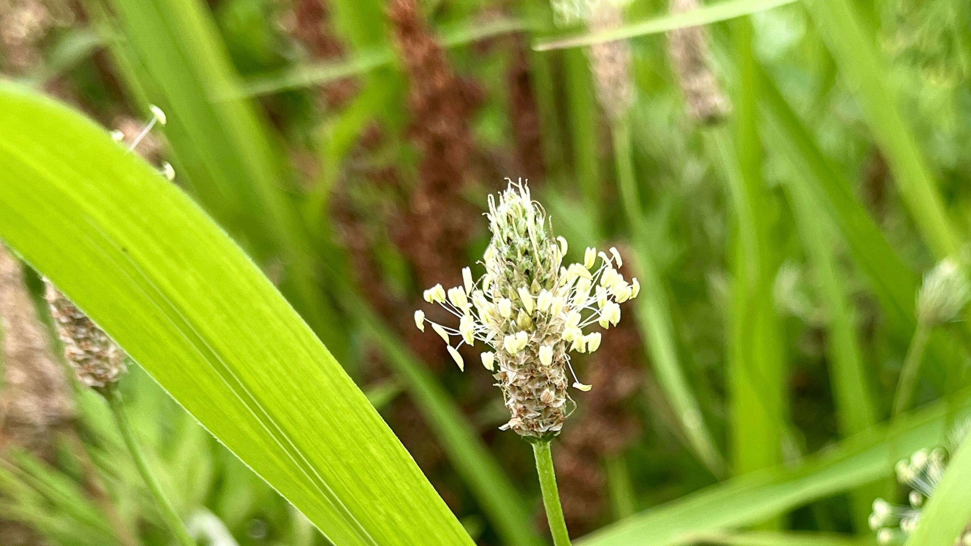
<question>Next: the brown seed head near (694,63) or the thin green stem near (911,369), which is closer to the camera?
[A] the brown seed head
[B] the thin green stem</question>
<answer>[B]</answer>
<question>distance camera the spot at pixel (161,333)
[A] 3.9 inches
[B] 6.4 inches</question>
<answer>[B]</answer>
<question>Answer this for the image: the spot at pixel (964,472) closer to the camera than the broad green leaf near (742,501)?
[A] Yes
[B] No</question>
<answer>[A]</answer>
<question>Work out how far the broad green leaf near (742,501) is from the brown seed head near (694,63).
[A] 5.5 inches
[B] 2.0 inches
[C] 3.3 inches
[D] 1.2 inches</question>
<answer>[C]</answer>
<question>How much is the distance from the spot at pixel (749,310) to the thin green stem near (911,369)?
[A] 2.5 inches
[B] 1.3 inches</question>
<answer>[A]</answer>
<question>How far off is the spot at pixel (749,310) from whoever took this picture?
[A] 11.3 inches
[B] 3.4 inches
[C] 6.2 inches
[D] 20.6 inches</question>
<answer>[A]</answer>
<question>Along the viewing direction, how far away is the spot at pixel (748,322)?
[A] 7.7 inches
[B] 11.3 inches</question>
<answer>[B]</answer>
<question>Now find how far the spot at pixel (748,322) is from the spot at pixel (964,472).
[A] 3.8 inches
[B] 2.1 inches
[C] 1.2 inches</question>
<answer>[A]</answer>
